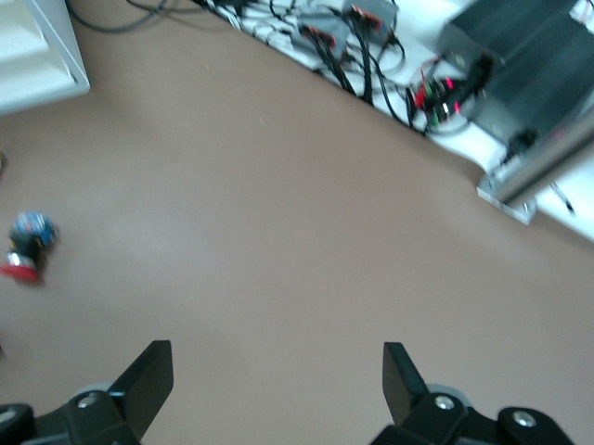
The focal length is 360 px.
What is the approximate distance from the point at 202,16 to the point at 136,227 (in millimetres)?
402

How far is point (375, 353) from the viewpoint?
427 mm

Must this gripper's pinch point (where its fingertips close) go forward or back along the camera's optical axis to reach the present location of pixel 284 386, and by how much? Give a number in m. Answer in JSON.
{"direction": "forward", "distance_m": 0.246}

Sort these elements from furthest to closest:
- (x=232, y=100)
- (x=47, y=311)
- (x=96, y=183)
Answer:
(x=232, y=100), (x=96, y=183), (x=47, y=311)

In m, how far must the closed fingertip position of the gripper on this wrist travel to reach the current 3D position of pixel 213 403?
0.286

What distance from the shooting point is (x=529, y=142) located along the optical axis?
526 millimetres

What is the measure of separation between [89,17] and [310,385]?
68.8 centimetres

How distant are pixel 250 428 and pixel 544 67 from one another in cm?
65.4

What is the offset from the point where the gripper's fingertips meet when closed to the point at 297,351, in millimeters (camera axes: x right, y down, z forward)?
(7, 86, 260)

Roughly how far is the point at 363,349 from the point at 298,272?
0.123 metres

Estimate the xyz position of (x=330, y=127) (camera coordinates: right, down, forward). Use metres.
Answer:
(0.047, -0.150, 0.545)

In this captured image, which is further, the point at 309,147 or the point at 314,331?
the point at 309,147

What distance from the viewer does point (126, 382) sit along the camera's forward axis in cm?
11.8

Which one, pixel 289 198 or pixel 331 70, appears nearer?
pixel 289 198

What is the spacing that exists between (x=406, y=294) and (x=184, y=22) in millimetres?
575

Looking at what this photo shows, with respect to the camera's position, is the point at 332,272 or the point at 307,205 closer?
the point at 332,272

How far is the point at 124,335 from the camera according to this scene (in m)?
0.423

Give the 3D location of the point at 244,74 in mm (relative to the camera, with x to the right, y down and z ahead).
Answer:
(-89, -245, 578)

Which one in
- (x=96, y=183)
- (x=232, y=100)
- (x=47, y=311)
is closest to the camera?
(x=47, y=311)

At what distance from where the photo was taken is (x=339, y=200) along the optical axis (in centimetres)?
50.0

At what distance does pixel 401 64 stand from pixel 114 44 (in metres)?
0.479

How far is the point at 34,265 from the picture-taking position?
437 mm

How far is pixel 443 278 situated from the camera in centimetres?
46.5

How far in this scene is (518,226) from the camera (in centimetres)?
49.6

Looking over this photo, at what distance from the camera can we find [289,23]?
625 mm

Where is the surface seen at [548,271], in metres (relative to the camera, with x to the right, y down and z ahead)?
(0.330, 0.060, 0.474)

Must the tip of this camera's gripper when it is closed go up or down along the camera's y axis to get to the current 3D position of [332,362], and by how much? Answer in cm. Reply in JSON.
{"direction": "down", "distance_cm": 9.7}
